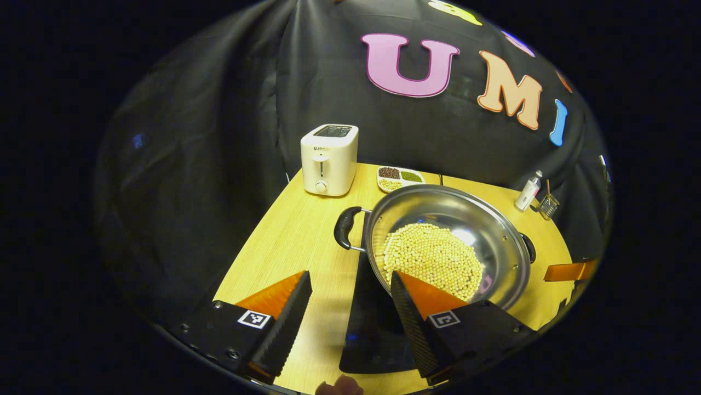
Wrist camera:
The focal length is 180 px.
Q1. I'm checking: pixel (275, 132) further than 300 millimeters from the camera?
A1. Yes

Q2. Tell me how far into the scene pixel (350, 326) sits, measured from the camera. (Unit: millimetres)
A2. 173 millimeters

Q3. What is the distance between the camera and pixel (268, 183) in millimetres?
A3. 602 millimeters

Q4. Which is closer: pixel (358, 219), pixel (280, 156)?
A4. Pixel (358, 219)

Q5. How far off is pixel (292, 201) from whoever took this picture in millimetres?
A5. 406 millimeters

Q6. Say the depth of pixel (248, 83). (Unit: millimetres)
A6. 349 millimeters

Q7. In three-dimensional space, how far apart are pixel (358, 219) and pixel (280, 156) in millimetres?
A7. 429 millimeters

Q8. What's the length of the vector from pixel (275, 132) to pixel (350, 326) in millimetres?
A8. 640 millimeters

